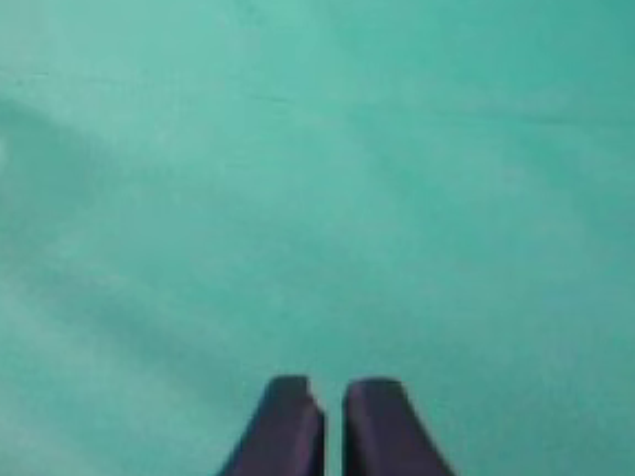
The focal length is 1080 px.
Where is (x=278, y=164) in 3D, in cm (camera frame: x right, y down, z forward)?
(-1.3, -2.4, 35.5)

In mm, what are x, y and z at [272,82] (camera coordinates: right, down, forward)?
(-16, -56, 387)

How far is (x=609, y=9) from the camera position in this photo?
1.418ft

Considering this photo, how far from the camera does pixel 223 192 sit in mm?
344

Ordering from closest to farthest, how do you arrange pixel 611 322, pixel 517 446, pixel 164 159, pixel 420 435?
pixel 420 435, pixel 517 446, pixel 611 322, pixel 164 159

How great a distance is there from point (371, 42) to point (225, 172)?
0.306 feet

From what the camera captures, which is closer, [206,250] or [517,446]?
[517,446]

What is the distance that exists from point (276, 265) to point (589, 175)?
112mm

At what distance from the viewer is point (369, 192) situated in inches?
13.67

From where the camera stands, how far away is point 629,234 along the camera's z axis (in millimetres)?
339

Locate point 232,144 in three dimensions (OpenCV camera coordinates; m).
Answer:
(-0.028, -0.031, 0.361)

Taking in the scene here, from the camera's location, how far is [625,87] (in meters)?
0.394

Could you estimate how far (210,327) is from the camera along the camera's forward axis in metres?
0.305

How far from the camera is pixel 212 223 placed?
1.097ft

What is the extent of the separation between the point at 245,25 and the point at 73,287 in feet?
0.474

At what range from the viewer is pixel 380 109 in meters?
0.378

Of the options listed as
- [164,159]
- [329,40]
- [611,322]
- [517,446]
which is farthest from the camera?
[329,40]

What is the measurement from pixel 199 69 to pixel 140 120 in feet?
0.116

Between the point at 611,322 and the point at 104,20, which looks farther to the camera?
the point at 104,20

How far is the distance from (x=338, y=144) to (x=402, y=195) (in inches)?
1.24

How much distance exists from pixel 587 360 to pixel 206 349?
105 mm

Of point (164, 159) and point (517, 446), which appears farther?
point (164, 159)

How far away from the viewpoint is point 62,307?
12.14 inches
